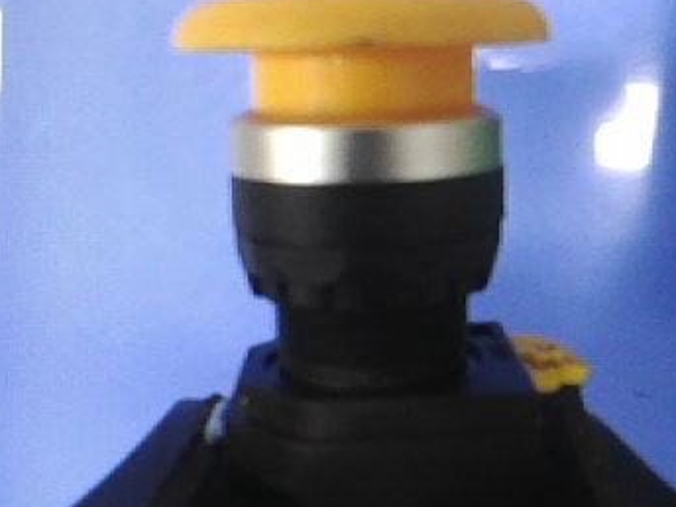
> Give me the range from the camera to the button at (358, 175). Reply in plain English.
About 9.6 cm.
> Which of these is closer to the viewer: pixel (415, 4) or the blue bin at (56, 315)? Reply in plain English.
Pixel (415, 4), by the look of it.
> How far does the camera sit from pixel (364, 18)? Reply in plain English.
Roughly 9.2 cm.
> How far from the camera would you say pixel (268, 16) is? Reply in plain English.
The camera is 9.4 cm from pixel (268, 16).
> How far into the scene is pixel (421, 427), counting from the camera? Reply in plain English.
Pixel (421, 427) sits about 10.1 cm away.
